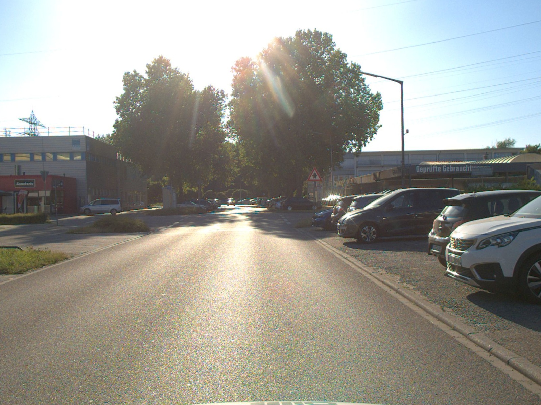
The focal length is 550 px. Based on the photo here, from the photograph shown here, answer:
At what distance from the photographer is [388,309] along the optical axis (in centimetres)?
786

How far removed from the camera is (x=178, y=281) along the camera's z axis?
10.4 m

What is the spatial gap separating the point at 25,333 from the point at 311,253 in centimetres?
990

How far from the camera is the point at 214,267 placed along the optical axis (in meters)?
12.4

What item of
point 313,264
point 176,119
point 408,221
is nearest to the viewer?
point 313,264

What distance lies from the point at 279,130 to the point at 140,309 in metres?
54.8

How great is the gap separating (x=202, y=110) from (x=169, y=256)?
192 ft

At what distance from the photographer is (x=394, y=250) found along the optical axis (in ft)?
50.5

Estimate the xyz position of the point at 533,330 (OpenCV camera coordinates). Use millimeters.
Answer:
(3004, 1392, 6275)

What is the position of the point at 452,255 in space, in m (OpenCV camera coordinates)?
(2.77, 0.78, 8.33)

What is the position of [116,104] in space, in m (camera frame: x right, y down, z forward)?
(-20.66, -12.54, 72.99)

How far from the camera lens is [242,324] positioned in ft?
22.6

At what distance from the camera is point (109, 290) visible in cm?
980

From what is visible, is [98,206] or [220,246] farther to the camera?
[98,206]

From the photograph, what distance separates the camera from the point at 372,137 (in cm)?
7033

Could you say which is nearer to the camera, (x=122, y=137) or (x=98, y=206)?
(x=98, y=206)

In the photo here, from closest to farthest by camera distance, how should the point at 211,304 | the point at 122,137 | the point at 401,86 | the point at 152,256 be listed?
the point at 211,304, the point at 152,256, the point at 401,86, the point at 122,137

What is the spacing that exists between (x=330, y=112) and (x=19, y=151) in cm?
3670

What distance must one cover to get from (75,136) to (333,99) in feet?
100

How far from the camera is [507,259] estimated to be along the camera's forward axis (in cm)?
748

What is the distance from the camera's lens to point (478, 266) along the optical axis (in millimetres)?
7706

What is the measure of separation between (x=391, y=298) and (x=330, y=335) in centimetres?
273

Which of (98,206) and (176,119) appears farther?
(176,119)
